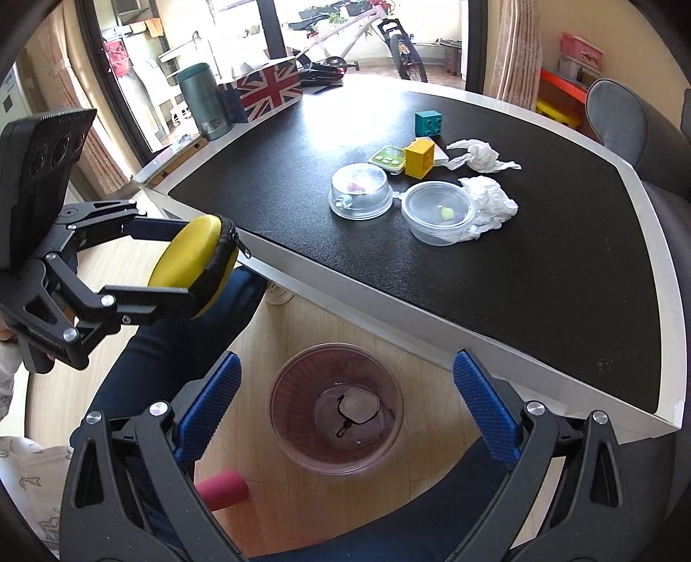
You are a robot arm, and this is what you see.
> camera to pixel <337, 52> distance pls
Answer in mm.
1197 millimeters.
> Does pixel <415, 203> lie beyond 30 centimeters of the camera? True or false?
False.
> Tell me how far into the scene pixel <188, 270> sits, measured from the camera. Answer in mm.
123 millimeters.
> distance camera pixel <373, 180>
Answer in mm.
221 millimeters.
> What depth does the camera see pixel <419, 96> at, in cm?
40.6 centimeters.
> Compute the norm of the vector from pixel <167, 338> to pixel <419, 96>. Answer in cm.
57.4 centimeters.
